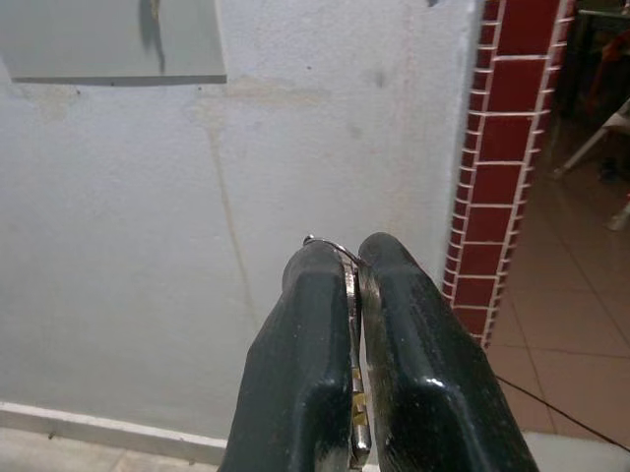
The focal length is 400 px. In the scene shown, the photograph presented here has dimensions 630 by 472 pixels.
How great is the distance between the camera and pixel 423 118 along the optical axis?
0.444 metres

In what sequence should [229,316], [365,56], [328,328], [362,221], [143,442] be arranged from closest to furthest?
[328,328] → [365,56] → [362,221] → [229,316] → [143,442]

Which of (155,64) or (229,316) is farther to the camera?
(229,316)

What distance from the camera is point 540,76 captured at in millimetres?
373

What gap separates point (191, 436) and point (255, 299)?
46.9 cm

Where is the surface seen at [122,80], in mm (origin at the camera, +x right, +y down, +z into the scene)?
(-235, -188, 486)

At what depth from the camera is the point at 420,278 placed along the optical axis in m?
0.075

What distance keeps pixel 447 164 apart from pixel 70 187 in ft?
1.753

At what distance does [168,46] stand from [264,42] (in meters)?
0.112

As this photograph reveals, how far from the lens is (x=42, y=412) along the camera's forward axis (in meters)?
0.959

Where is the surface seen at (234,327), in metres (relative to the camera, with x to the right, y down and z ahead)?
(-0.137, 0.161, 0.686)

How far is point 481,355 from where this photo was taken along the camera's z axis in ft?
0.215

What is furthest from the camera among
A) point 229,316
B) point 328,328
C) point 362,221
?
point 229,316

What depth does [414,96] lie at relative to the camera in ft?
1.424

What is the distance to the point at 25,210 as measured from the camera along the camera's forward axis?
0.639m

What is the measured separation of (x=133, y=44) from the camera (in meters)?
0.457

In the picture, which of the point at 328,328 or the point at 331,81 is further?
the point at 331,81

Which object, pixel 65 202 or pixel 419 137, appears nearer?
pixel 419 137

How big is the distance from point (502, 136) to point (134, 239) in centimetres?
53.2

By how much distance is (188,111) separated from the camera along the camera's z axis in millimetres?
492

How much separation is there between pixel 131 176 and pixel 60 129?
0.360ft

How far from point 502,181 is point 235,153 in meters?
0.318

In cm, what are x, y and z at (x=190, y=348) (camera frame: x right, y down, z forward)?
(-23.1, 21.3, 74.1)
